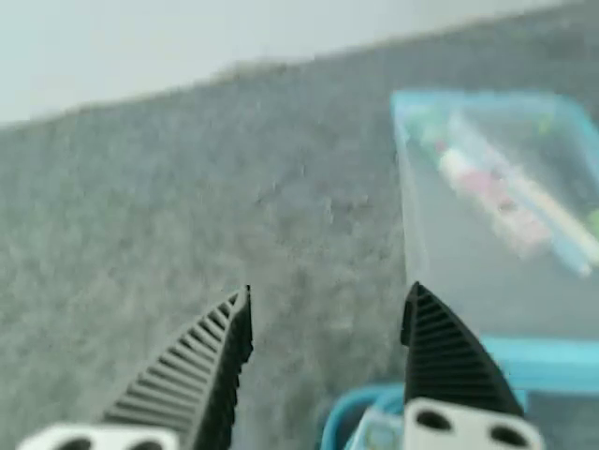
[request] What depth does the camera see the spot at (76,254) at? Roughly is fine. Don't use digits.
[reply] Twenty-five centimetres.
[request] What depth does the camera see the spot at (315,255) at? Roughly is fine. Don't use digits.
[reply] Twenty-two centimetres.
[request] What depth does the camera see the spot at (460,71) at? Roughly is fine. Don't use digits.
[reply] Thirty-five centimetres.
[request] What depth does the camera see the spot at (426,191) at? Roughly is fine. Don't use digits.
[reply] Twenty-five centimetres.
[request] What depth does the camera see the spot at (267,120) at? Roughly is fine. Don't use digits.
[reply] Thirty-three centimetres.
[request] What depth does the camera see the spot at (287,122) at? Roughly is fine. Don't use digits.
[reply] Thirty-three centimetres.
